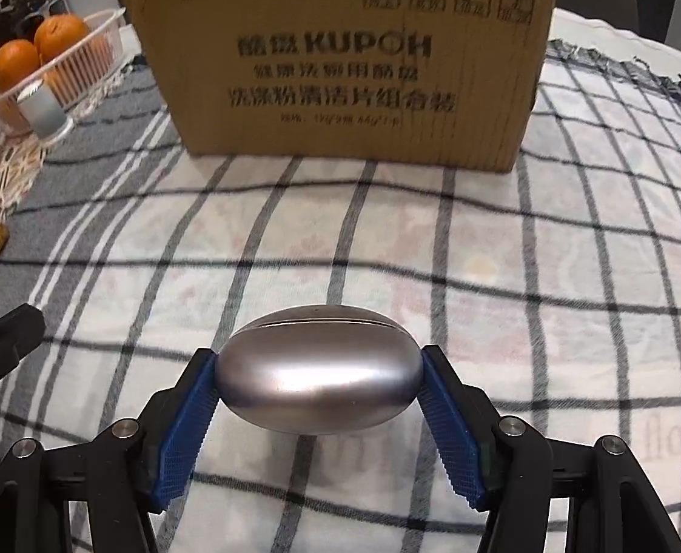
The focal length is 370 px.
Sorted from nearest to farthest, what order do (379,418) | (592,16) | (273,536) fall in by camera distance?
(379,418) → (273,536) → (592,16)

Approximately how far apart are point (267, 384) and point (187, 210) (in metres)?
0.167

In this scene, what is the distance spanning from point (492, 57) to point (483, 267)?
0.360 feet

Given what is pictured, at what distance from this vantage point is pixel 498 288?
181mm

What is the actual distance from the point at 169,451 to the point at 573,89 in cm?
40.8

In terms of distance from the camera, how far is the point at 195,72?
0.185 metres

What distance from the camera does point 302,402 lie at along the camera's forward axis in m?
0.097

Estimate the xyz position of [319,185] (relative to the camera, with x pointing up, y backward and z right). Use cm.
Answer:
(5.7, -22.8, -1.3)

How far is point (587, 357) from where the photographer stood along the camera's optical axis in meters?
0.156

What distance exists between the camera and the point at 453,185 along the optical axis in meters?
0.220

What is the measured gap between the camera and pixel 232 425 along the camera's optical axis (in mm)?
154

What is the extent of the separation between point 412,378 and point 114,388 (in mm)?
154

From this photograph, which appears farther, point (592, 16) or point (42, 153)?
point (592, 16)

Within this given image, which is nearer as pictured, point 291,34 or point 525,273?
point 291,34

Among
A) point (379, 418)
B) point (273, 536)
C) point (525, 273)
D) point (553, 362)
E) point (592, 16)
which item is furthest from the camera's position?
point (592, 16)

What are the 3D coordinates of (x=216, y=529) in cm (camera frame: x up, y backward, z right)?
(-11.1, -12.9, -5.1)

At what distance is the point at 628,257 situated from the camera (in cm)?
18.2

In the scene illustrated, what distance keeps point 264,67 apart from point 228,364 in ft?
0.527

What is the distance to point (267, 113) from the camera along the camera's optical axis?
210 millimetres

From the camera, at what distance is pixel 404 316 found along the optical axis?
0.582ft

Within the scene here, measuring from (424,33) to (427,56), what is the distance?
1.3cm

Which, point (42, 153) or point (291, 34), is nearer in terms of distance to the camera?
point (291, 34)

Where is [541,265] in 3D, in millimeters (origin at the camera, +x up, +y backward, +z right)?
(5, -186, 112)
